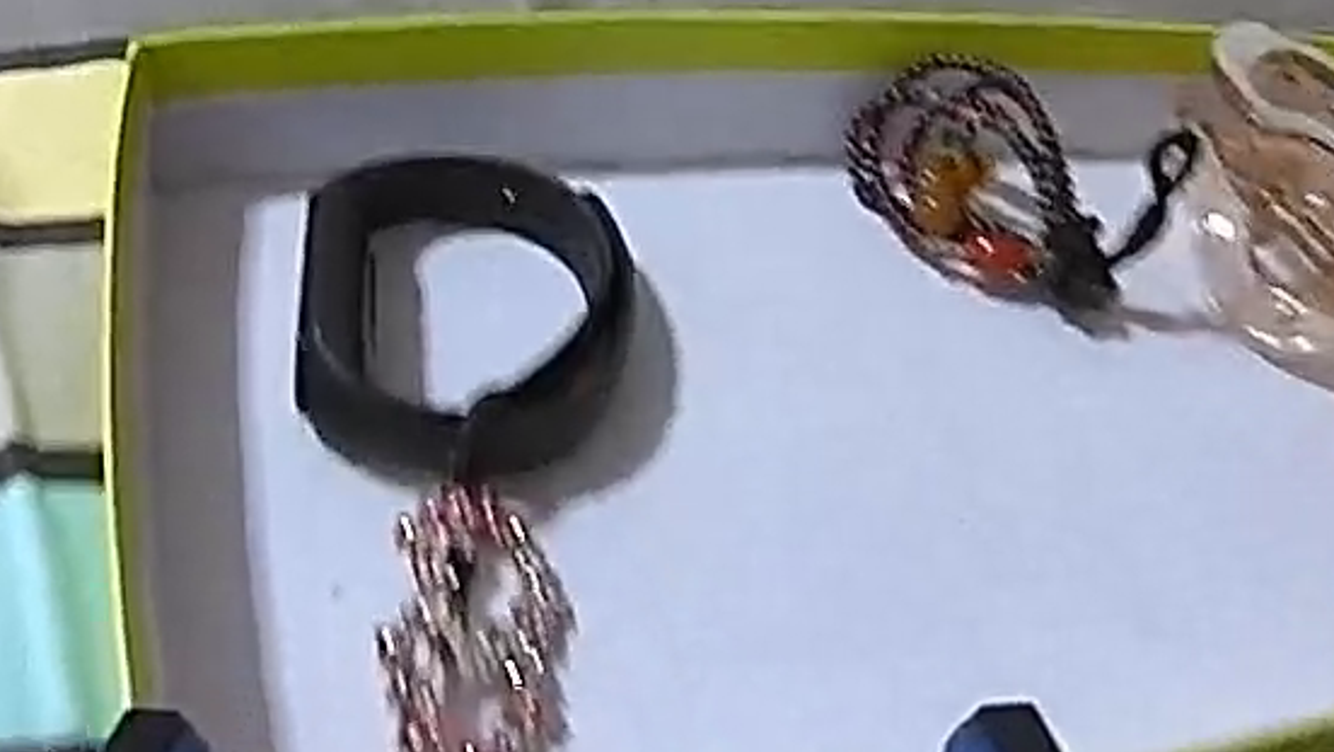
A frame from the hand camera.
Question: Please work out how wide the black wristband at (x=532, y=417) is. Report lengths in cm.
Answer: The span of the black wristband at (x=532, y=417) from edge to edge is 5.1 centimetres.

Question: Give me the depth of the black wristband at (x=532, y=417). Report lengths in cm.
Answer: Along the camera's viewing axis, the black wristband at (x=532, y=417) is 22.0 centimetres out.

